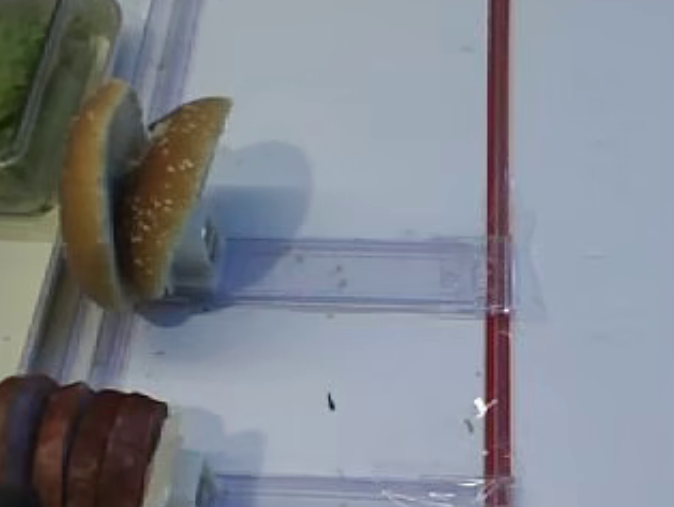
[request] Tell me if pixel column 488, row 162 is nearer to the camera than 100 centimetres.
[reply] Yep.
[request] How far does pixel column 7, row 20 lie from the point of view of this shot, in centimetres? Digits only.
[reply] 54.3
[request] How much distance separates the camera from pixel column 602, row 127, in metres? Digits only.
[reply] 0.508
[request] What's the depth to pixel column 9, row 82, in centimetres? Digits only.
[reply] 49.5
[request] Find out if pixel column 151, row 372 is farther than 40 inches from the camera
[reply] Nope.
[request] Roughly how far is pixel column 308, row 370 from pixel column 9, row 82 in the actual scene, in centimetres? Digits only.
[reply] 19.5
